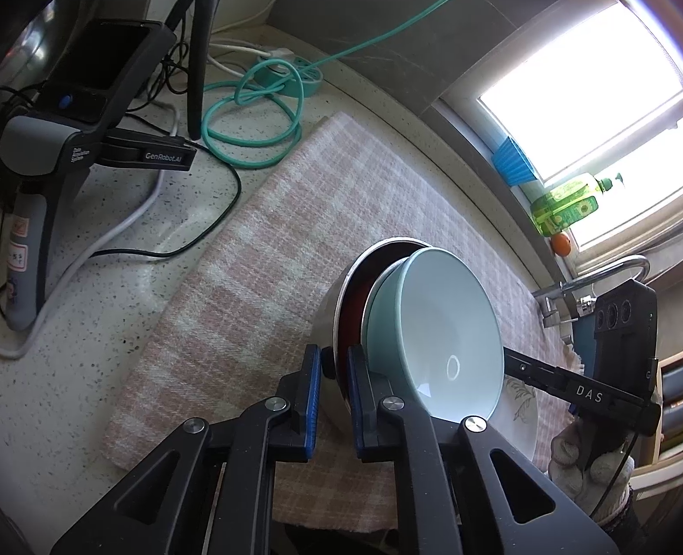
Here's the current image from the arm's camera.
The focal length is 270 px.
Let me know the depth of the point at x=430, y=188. 36.5 cm
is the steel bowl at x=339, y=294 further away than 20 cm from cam No
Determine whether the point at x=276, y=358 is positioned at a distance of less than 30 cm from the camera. Yes
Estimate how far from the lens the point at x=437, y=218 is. 33.9 cm
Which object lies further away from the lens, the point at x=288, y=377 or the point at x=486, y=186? The point at x=486, y=186
